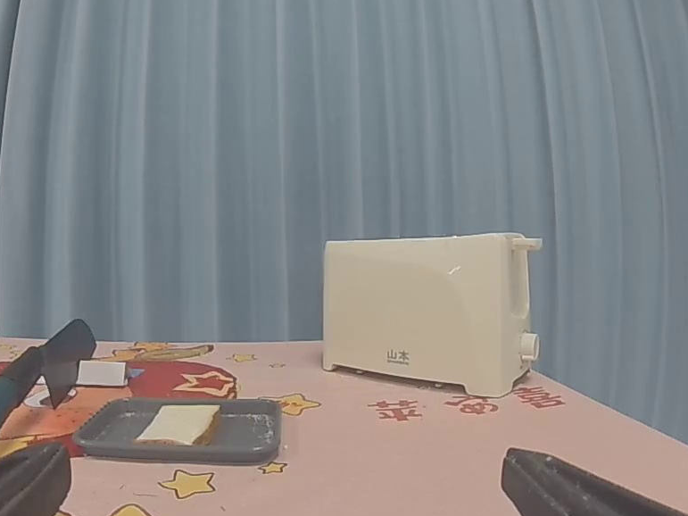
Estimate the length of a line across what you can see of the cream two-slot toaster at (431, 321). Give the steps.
Real span ≈ 14.8 cm
Edge pixels: (430, 381), (433, 237)
Span in pixels = sqrt((433 - 430)^2 + (381 - 237)^2) = 144 px
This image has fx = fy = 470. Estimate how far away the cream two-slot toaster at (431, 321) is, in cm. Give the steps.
Distance from the camera = focal length * real span / span in pixels = 470 * 14.8 / 144 = 48.3 cm
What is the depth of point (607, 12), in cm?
125.8
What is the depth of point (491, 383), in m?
0.419
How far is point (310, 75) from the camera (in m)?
1.248
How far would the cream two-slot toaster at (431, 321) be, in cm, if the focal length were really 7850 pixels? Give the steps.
Distance from the camera = focal length * real span / span in pixels = 7850 * 14.8 / 144 = 806.8 cm
